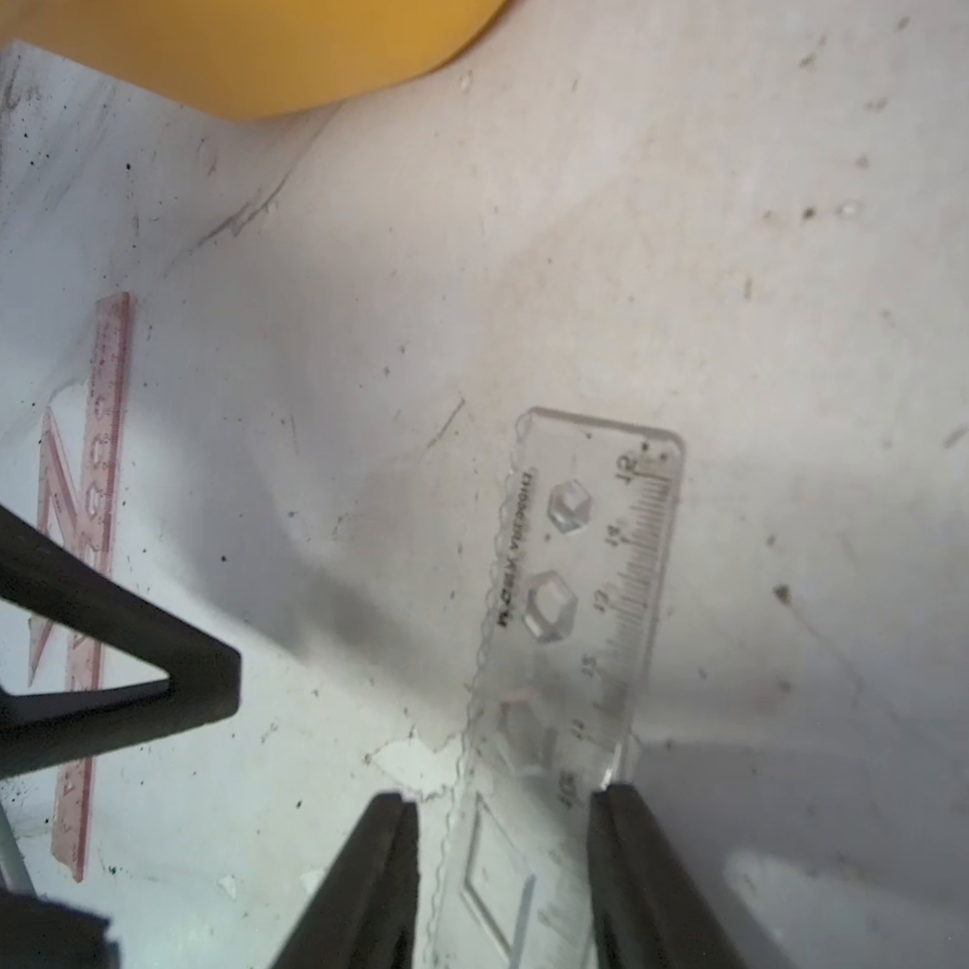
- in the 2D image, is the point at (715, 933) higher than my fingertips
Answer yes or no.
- no
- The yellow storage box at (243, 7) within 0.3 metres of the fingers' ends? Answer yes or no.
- yes
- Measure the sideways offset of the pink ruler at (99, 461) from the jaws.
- 6.4 inches to the left
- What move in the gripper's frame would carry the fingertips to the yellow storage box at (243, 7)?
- 1.8 inches to the left; 4.2 inches up; 2.7 inches forward
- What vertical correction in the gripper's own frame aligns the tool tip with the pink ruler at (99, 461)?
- 0.9 inches down
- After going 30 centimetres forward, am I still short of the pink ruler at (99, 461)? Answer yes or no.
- no
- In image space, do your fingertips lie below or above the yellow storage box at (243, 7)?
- below
